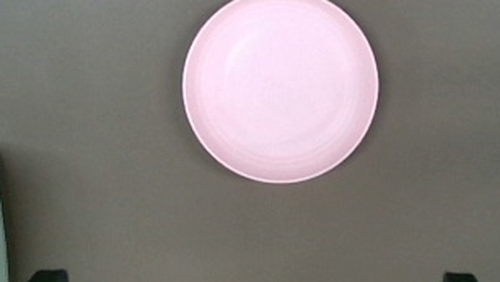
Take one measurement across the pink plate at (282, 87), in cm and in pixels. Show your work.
True size ≈ 19.9 cm
Edge pixels: (183, 86), (378, 86)
Size in pixels = 378 − 183 = 195 px
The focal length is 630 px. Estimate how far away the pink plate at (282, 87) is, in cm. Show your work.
Distance = focal length × true size / size in pixels = 630 × 19.9 / 195 = 64.3 cm
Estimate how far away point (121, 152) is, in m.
0.668
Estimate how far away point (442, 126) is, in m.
0.675
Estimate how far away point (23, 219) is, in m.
0.672
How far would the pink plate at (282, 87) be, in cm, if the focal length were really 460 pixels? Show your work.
Distance = focal length × true size / size in pixels = 460 × 19.9 / 195 = 46.9 cm
